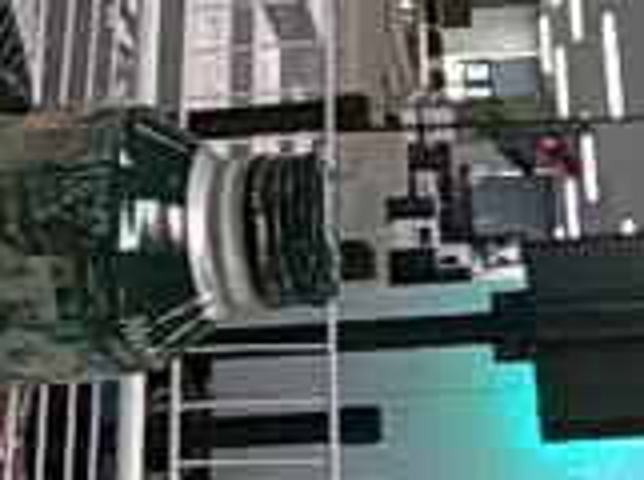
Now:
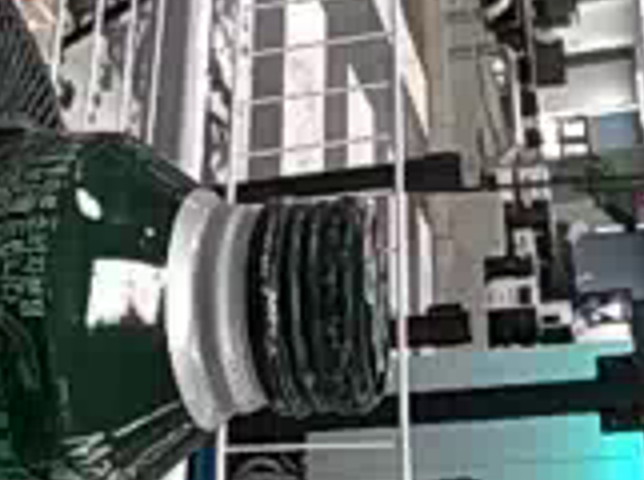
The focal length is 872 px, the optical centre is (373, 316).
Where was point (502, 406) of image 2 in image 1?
[403, 336]
